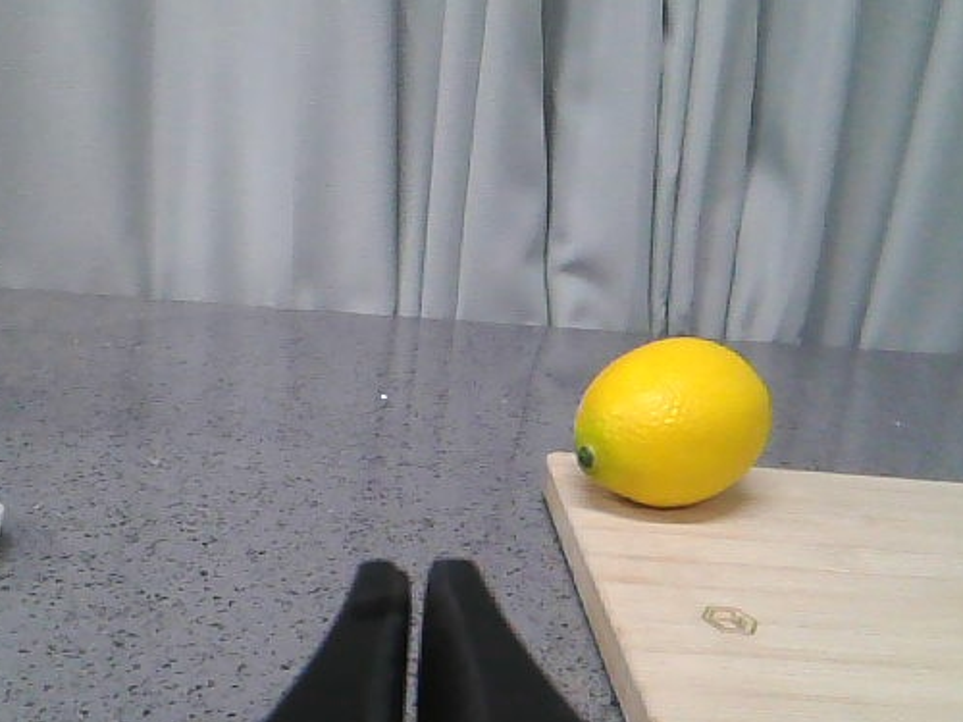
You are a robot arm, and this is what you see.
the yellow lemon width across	7.7cm.
